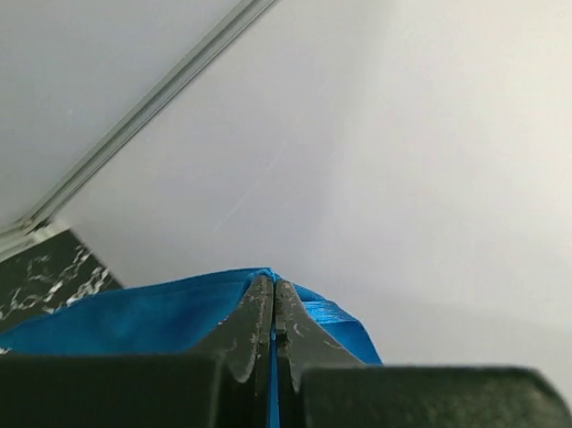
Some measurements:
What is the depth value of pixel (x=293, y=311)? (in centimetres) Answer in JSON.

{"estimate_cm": 10.9}

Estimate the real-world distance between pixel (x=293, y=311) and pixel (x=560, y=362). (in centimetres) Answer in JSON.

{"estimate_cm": 89.9}

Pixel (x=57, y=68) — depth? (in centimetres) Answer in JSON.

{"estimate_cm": 45.9}

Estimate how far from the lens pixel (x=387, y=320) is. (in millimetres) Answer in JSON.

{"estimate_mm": 811}

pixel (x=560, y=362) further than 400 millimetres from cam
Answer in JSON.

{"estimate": true}

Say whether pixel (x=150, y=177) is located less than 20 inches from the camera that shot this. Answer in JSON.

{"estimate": false}

